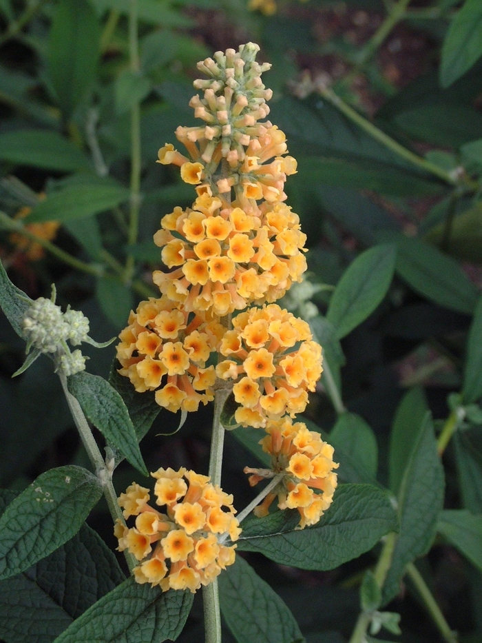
- Do you know how wide the green stem near 96,460 is, in cm? Digits only.
= 0.3
- What's the camera depth reading for the green stem near 96,460, in cm? Digits only.
= 24.9
- What is the longest measurement of the butterfly bush, in cm? Digits only.
= 12.8
- From where this photo was taken, how far away is the butterfly bush, in cm? Digits only.
= 25.3
